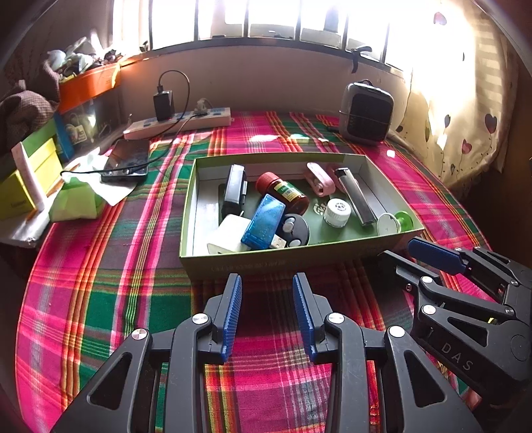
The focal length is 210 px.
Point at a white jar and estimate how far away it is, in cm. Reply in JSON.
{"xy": [337, 213], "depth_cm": 20.1}
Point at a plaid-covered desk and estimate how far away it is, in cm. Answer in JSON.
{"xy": [109, 266], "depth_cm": 16.3}
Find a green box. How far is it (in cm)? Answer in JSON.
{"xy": [332, 257], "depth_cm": 17.0}
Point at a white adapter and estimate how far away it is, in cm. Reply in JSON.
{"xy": [227, 237], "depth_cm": 16.8}
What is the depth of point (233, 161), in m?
0.245
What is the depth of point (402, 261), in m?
0.113
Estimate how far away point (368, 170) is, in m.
0.264
